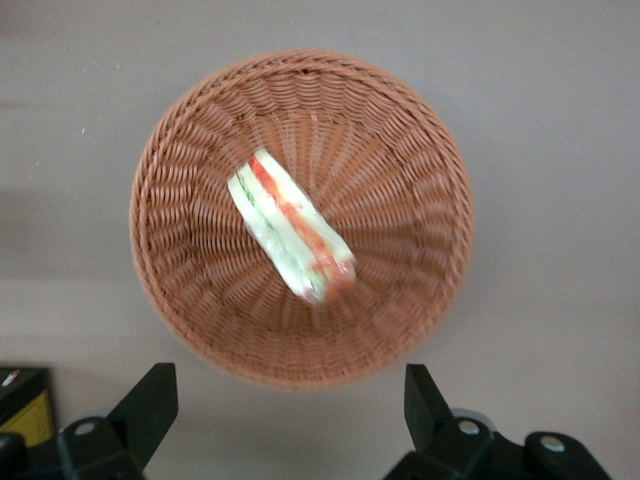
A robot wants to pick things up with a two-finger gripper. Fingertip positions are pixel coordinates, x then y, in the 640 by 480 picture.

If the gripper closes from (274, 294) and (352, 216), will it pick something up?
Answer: Yes

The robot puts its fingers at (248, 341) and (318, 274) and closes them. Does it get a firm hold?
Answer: No

